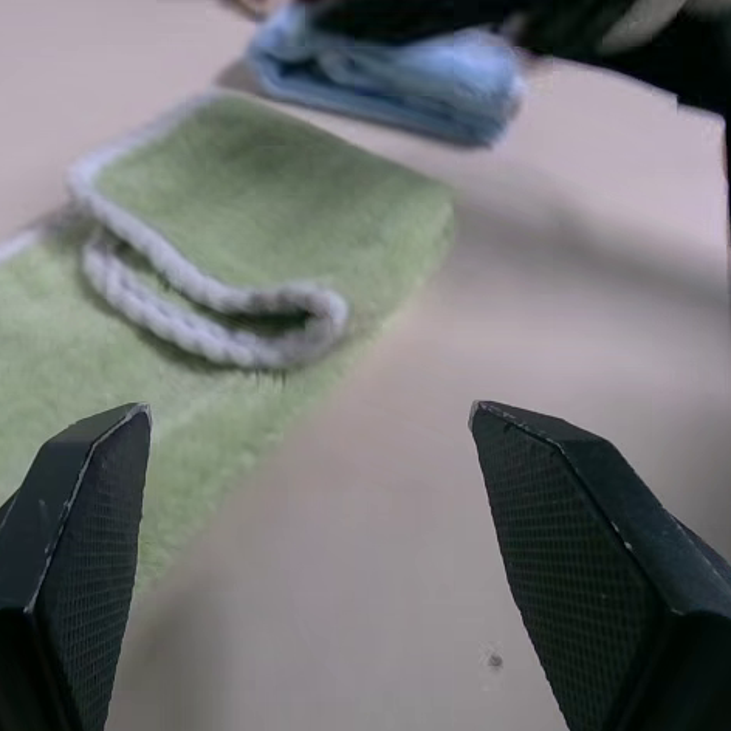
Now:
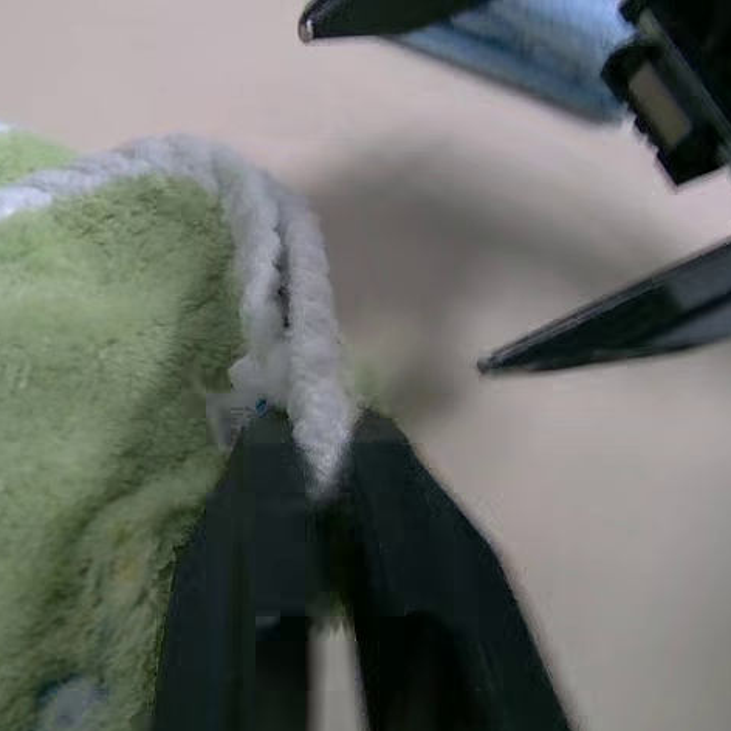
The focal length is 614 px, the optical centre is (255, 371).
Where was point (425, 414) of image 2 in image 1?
[325, 373]
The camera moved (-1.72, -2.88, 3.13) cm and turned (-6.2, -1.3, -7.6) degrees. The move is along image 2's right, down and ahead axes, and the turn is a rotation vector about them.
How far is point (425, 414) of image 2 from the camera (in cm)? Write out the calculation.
Match in image 1: (325, 373)
Lens distortion: small
Corrected for the turn = (325, 373) rotated by (6.2, 1.3, 7.6) degrees = (343, 317)
Shift in y = 317 - 414 = -97 px
Pixels from centre = 317 - 371 = -54 px
Depth = (focal length × move down - pixels from centre × move ahead) / shift = (614 × (-2.88) - (-54) × 3.13) / (-97) = (-1768.32 - (-169.02)) / (-97) = -1599.3 / (-97) = 16.5 cm
